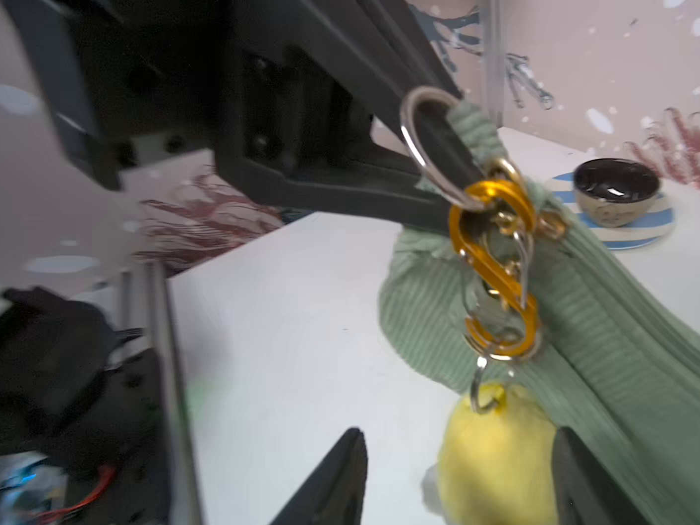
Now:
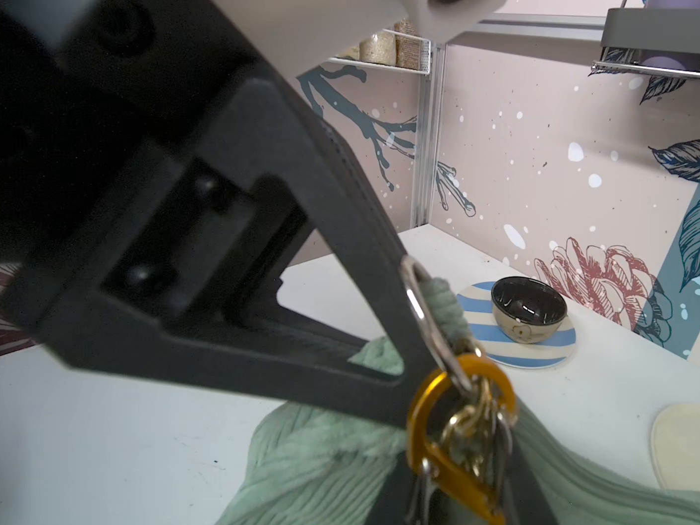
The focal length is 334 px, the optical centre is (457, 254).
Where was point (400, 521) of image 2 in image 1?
on the gripper
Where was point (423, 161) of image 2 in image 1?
[491, 57]
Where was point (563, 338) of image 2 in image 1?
[658, 219]
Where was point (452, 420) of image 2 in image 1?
moved
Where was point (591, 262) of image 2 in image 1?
[697, 133]
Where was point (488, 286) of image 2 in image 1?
[570, 176]
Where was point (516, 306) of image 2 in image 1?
[601, 190]
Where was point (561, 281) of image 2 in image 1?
[658, 162]
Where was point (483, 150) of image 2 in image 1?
[557, 26]
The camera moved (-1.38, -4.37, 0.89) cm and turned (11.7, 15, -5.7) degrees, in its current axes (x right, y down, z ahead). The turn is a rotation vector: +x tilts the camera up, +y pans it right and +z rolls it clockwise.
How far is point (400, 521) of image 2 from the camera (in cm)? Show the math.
In image 1: it moves with the camera, so can't triangulate
Depth ≈ 6.3 cm
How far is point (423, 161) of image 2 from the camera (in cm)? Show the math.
In image 1: (491, 57)
Lens distortion: small, but non-square pixels can throw off triangulation
Depth ≈ 81.8 cm
